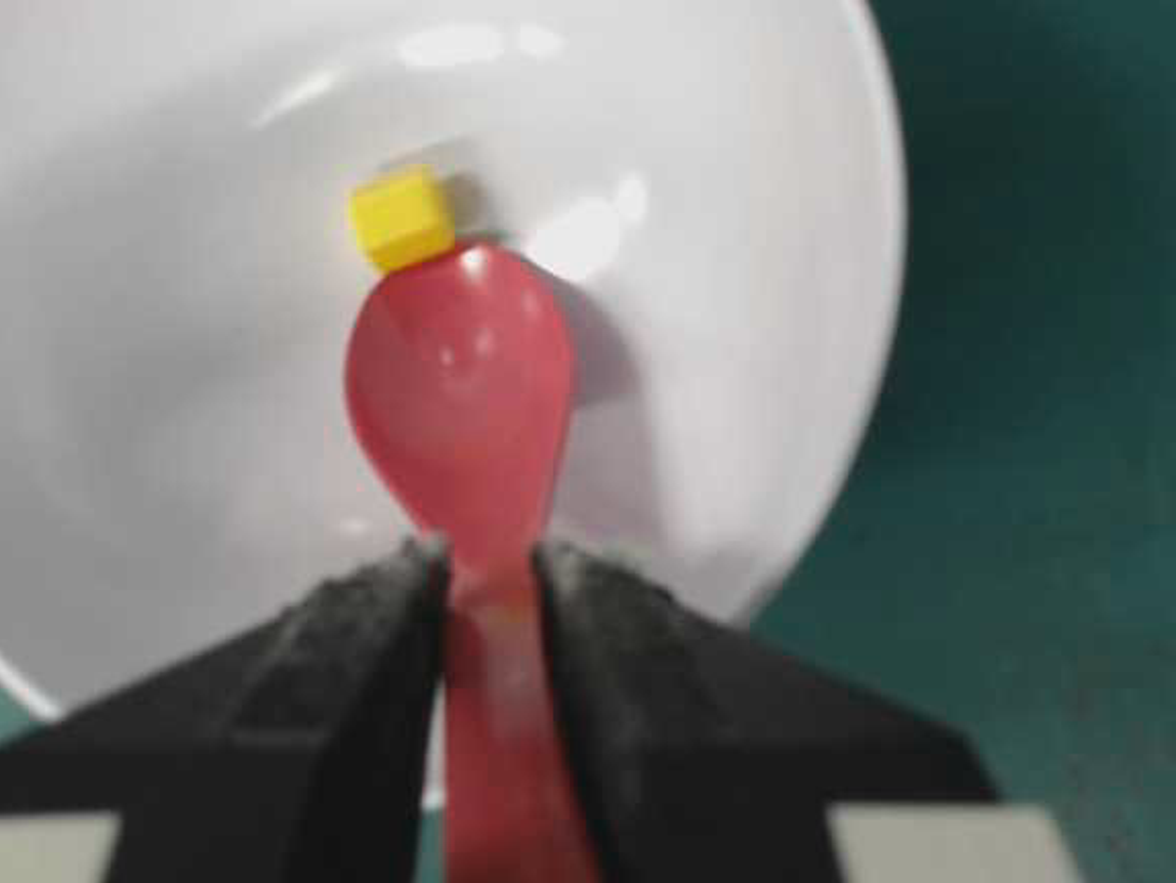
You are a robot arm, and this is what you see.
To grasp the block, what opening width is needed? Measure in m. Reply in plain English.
Something like 0.016 m.
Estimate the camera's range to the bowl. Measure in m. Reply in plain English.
Depth: 0.225 m.
